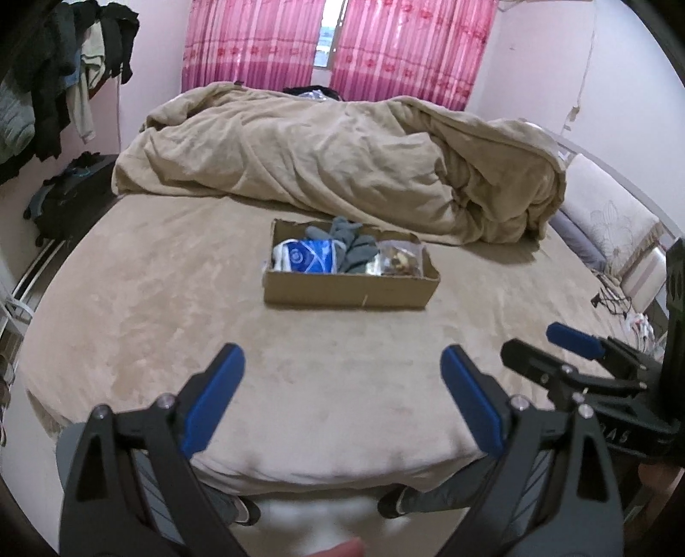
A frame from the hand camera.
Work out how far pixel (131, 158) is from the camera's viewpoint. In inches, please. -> 18.0 inches.
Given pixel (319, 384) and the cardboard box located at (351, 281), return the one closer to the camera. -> Pixel (319, 384).
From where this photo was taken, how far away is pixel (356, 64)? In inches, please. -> 77.7 inches.
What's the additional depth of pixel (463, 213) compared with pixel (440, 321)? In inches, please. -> 7.9 inches.
